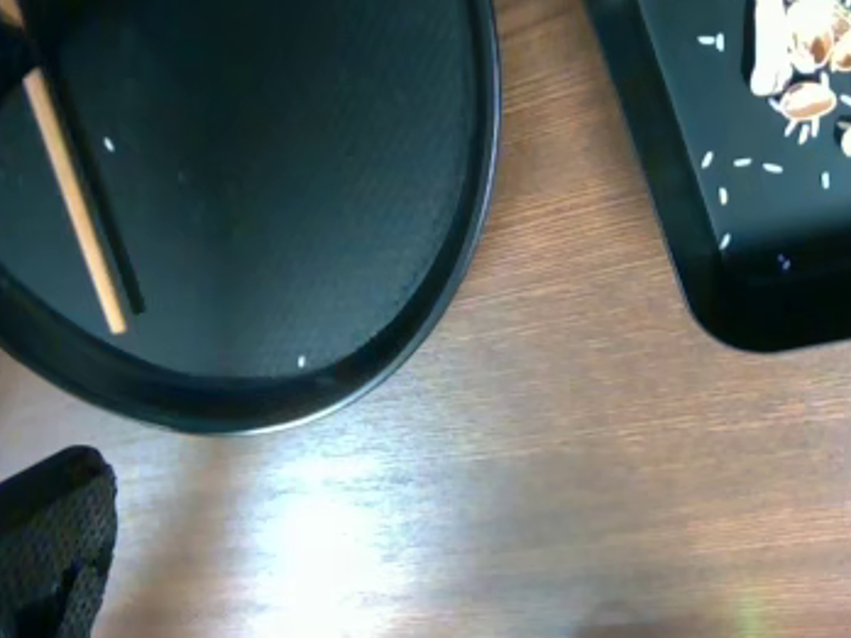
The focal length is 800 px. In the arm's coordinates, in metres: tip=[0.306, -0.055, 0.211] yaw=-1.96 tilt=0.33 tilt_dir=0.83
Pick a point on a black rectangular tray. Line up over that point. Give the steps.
Black rectangular tray: at (815, 265)
Where the gripper would land: (664, 129)
Offset right in the picture ≈ 0.056 m
Offset up in the picture ≈ -0.050 m
Picture right, in the arm's axes = (cos(yaw), sin(yaw)) = (cos(-1.96), sin(-1.96)) = (-0.379, -0.925)
Picture up, in the arm's axes = (-sin(yaw), cos(yaw)) = (0.925, -0.379)
Move = offset right · picture right + offset up · picture up = 0.056 · (-0.379, -0.925) + (-0.050) · (0.925, -0.379) = (-0.067, -0.033) m
Goal = tip + move = (0.306, -0.055) + (-0.067, -0.033) = (0.239, -0.088) m
Distance to move = √((-0.067)² + (-0.033)²) = 0.075 m
Lined up before moving (within 0.02 m)? 0.075 ≥ 0.02, so no
